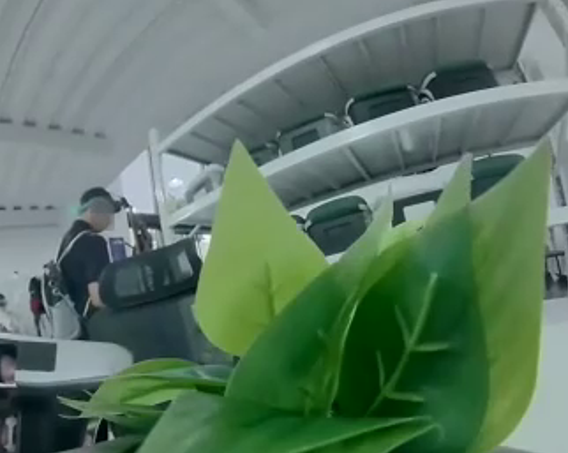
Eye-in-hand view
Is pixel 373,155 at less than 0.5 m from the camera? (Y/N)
N
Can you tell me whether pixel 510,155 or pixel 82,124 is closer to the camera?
pixel 510,155
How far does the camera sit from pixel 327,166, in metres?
1.25 m
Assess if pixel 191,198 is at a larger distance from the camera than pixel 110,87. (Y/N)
N
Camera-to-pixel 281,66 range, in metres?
1.17 m
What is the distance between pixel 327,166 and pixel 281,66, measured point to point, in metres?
0.49 m
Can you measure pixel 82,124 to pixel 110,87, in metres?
0.57 m
